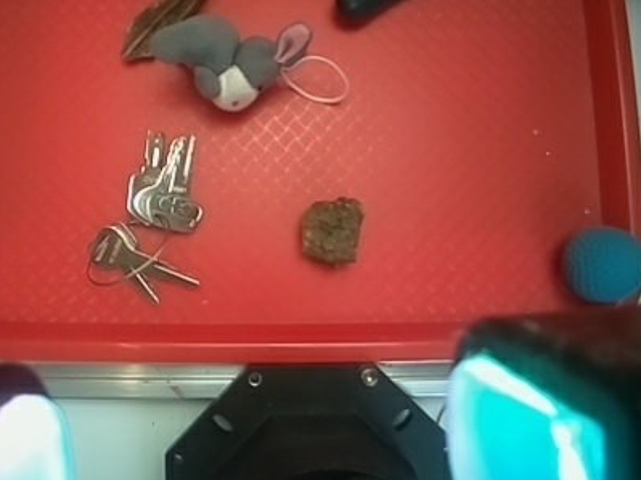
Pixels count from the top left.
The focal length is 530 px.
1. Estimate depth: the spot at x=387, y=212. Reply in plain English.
The camera depth at the spot at x=387, y=212 is 0.301 meters.
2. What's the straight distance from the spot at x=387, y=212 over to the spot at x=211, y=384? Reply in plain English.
The distance from the spot at x=387, y=212 to the spot at x=211, y=384 is 0.136 meters.
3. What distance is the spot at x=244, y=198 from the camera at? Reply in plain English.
Relative to the camera, the spot at x=244, y=198 sits at a depth of 0.292 meters.
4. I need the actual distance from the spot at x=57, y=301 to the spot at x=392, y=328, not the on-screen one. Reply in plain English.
From the spot at x=57, y=301 to the spot at x=392, y=328 it is 0.184 meters.
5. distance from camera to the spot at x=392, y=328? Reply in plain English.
The camera is separated from the spot at x=392, y=328 by 0.295 meters.
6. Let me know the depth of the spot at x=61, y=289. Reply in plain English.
Relative to the camera, the spot at x=61, y=289 sits at a depth of 0.279 meters.
